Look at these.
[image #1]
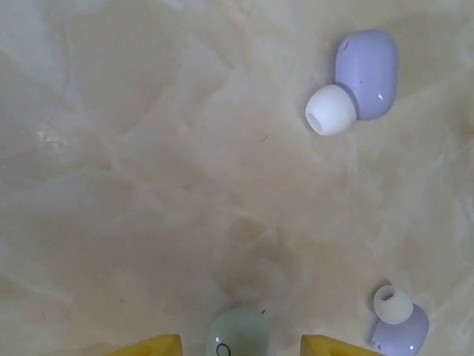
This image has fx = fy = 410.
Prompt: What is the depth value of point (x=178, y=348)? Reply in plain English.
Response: From where the picture was taken, point (x=178, y=348) is about 0.086m away.

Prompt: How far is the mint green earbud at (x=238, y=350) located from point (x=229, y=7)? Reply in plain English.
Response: Going straight from the mint green earbud at (x=238, y=350) to point (x=229, y=7) covers 0.078m.

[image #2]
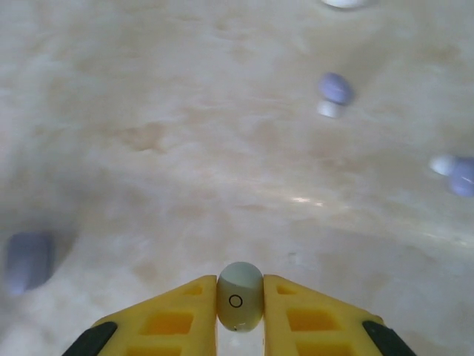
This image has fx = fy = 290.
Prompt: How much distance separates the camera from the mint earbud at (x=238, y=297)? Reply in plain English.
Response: The camera's distance to the mint earbud at (x=238, y=297) comes out to 0.084m.

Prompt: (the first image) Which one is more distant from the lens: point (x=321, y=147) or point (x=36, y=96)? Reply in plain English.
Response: In terms of distance to the camera, between point (x=321, y=147) and point (x=36, y=96) the larger belongs to point (x=321, y=147).

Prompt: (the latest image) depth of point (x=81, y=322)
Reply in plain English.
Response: In camera coordinates, point (x=81, y=322) has a depth of 0.272m.

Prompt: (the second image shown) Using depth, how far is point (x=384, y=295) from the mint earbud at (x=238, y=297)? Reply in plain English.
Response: Point (x=384, y=295) and the mint earbud at (x=238, y=297) sit about 0.131m from each other.

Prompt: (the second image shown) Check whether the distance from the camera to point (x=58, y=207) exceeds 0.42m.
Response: no

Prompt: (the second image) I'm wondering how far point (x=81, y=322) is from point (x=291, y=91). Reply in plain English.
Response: Point (x=291, y=91) and point (x=81, y=322) are 0.278m apart.

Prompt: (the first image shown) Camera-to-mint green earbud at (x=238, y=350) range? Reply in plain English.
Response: The distance between the lens and the mint green earbud at (x=238, y=350) is 0.096m.

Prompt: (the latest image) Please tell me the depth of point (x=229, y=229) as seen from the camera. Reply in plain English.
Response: The camera sees point (x=229, y=229) at a depth of 0.217m.

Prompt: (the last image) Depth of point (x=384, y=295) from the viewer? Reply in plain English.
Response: By my estimate, point (x=384, y=295) is 0.174m from the camera.

